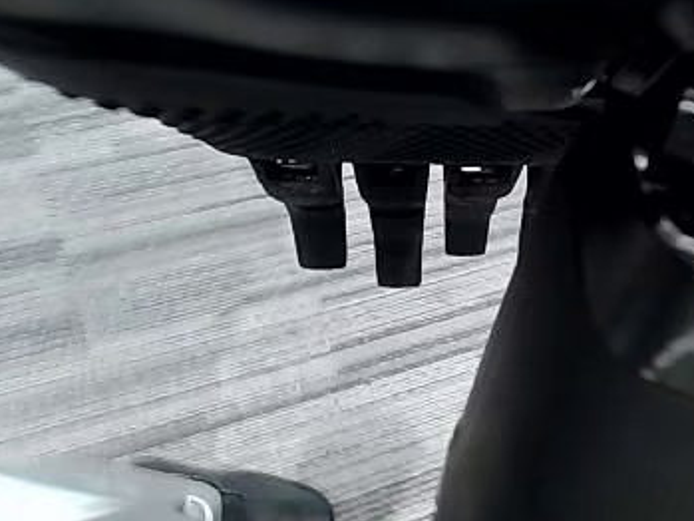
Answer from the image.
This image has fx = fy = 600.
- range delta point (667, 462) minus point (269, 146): -30 millimeters.
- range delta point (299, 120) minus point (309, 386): -526 millimeters.
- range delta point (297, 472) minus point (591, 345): 531 millimeters.
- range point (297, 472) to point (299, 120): 559 millimeters.
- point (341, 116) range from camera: 74 millimeters.
